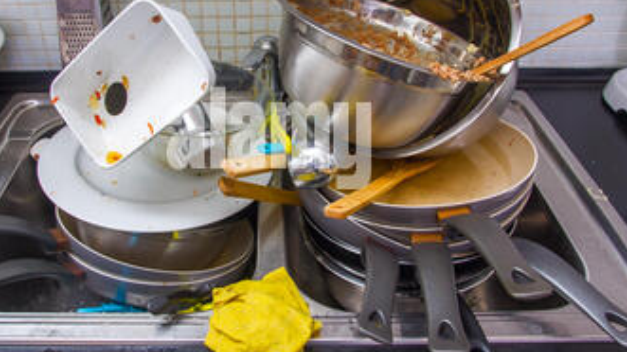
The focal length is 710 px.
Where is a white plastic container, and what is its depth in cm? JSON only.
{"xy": [131, 82], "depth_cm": 90.7}
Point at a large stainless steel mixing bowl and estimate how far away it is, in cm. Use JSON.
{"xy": [366, 67], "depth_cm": 76.9}
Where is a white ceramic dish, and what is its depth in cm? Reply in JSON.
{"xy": [131, 190], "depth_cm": 93.5}
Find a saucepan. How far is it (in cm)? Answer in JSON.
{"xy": [127, 218], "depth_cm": 87.5}
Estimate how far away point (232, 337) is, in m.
0.741
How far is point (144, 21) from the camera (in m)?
0.895
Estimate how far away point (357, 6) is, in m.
0.962
